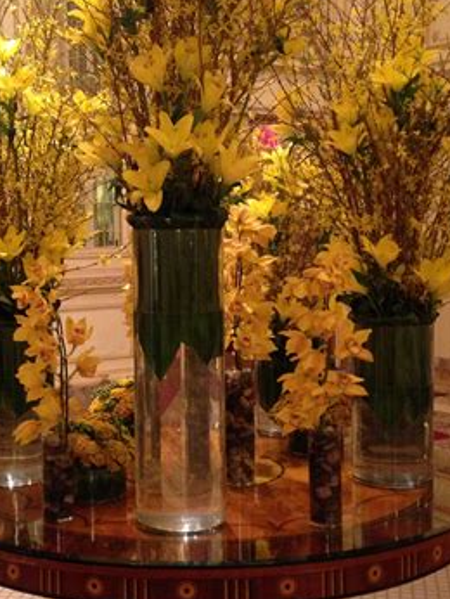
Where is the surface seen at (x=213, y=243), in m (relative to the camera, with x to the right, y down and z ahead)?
(-0.02, -0.11, 1.93)

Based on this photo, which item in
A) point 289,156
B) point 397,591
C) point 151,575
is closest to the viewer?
point 151,575

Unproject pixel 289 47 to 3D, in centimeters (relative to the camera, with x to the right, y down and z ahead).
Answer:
(13, -49, 191)

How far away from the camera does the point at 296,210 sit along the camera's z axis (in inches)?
98.4

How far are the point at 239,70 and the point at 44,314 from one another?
0.64m

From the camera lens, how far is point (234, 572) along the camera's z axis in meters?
1.77

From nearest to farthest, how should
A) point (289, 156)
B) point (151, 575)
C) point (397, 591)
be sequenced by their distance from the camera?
point (151, 575)
point (289, 156)
point (397, 591)

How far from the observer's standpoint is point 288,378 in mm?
2029

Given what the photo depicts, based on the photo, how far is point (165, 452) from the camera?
1898 millimetres

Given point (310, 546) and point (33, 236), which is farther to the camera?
point (33, 236)

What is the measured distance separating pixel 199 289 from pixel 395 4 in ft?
2.68

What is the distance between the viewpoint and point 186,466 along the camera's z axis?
190 centimetres

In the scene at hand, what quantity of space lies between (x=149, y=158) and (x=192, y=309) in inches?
11.9

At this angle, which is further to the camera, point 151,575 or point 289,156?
point 289,156

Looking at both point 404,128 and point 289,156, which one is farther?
point 289,156

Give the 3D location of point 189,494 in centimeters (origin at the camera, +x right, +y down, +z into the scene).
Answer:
(-7, 38, 190)

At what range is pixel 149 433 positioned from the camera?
191 cm

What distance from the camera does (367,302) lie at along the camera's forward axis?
2.23m

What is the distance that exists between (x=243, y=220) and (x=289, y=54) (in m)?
0.51

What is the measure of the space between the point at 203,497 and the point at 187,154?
2.17ft

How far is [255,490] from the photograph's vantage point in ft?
7.23

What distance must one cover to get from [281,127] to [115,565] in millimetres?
1166

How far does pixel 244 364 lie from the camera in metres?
2.48
